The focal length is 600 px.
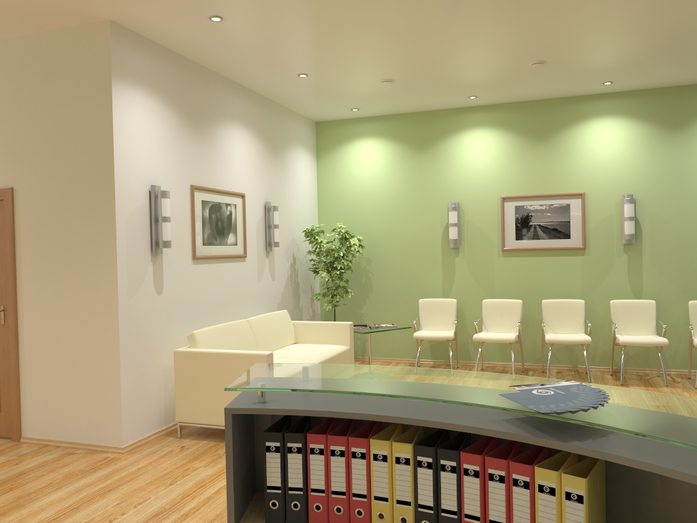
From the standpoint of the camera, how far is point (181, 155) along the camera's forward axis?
5.48 meters

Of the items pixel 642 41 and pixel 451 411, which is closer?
pixel 451 411

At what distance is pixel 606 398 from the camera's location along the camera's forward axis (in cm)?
157

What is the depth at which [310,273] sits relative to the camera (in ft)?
27.1

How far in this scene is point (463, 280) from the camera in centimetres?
786

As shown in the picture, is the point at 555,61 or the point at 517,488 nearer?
the point at 517,488

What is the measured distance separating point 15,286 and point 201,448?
2.06m

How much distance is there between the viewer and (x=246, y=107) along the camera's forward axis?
261 inches

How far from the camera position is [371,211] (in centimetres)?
825

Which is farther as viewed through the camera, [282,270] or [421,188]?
[421,188]

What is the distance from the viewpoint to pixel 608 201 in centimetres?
726

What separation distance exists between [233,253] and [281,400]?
4574 millimetres

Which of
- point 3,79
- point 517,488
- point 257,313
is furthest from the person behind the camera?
point 257,313

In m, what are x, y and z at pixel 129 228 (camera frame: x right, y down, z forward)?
(-1.74, -0.26, 4.81)

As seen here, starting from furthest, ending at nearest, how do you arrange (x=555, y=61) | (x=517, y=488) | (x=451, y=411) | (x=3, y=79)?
(x=555, y=61), (x=3, y=79), (x=451, y=411), (x=517, y=488)

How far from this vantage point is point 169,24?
4757 millimetres

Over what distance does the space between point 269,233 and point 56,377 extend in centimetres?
286

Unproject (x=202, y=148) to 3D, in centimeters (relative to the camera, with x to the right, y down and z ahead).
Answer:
(-140, -108, 581)

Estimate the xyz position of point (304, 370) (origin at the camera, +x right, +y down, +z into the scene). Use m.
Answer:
(-0.15, 0.37, 2.04)

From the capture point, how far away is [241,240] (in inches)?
256

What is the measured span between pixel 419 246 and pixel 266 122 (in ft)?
8.44

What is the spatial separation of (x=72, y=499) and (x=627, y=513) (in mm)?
3456

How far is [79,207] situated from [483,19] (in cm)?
353
